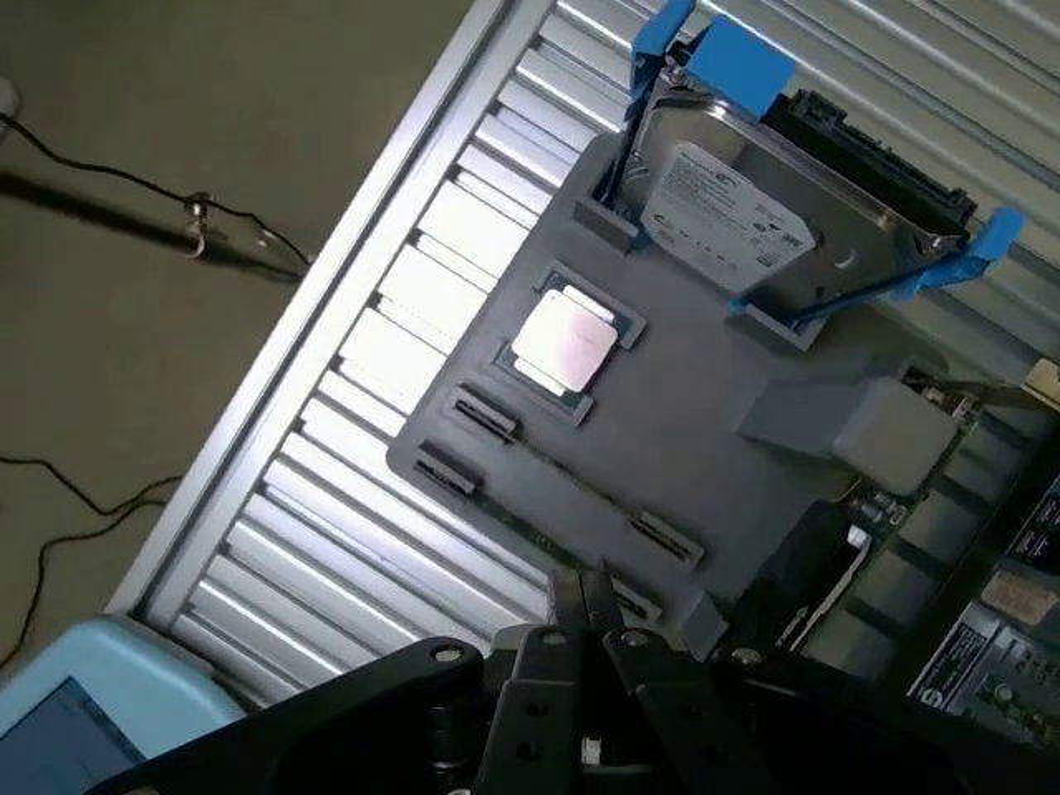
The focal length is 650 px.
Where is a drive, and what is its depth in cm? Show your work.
Location: (746, 199)
Edges: (647, 110), (898, 278)
Size in the image = √((898 − 647)² + (278 − 110)²) = 302 px
Real size ≈ 9.7 cm
Depth = focal length × real size / size in the image = 650 × 9.7 / 302 = 20.9 cm
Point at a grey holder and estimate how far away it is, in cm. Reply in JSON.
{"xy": [696, 423], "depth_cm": 33.4}
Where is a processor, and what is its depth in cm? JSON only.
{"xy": [567, 346], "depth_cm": 32.2}
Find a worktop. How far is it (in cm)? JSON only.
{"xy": [383, 332], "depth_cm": 34.9}
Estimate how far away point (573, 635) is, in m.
0.11
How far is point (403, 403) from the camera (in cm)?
35.2
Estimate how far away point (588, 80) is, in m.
0.34
